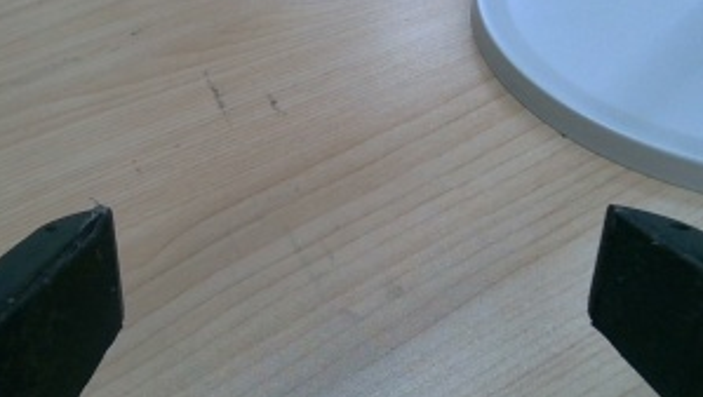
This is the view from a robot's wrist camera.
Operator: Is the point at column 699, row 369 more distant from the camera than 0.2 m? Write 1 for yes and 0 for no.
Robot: 0
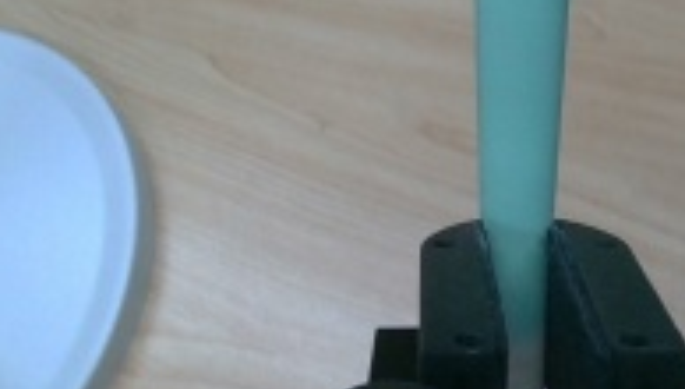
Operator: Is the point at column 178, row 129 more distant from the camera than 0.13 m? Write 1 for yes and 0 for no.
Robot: 1
